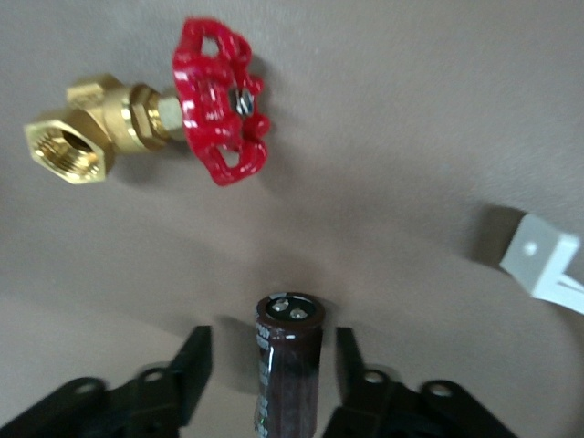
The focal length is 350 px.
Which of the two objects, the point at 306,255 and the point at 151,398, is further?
the point at 306,255

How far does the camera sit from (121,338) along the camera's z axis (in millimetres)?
174

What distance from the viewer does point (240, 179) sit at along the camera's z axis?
113 mm

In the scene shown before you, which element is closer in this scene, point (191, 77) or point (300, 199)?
point (191, 77)

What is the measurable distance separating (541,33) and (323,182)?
9.5 centimetres

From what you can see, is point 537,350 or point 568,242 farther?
point 537,350

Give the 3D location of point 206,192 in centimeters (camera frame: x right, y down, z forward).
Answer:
(-3.7, -1.3, 15.0)

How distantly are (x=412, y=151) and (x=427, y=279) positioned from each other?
0.057 m

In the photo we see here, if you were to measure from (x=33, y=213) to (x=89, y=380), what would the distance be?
0.090 metres

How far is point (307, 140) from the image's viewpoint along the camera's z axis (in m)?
0.141

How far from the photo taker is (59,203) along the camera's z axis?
0.155 metres

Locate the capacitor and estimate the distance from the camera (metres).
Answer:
(287, 360), 0.136 metres

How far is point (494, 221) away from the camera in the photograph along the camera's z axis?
0.480 ft

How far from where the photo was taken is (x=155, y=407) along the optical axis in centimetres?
9.2

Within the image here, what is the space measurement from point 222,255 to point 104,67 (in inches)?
3.51

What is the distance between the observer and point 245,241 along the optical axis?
0.509ft

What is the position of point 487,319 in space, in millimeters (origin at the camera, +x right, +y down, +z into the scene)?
(88, 44, 159)

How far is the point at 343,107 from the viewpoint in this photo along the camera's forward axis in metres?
0.137
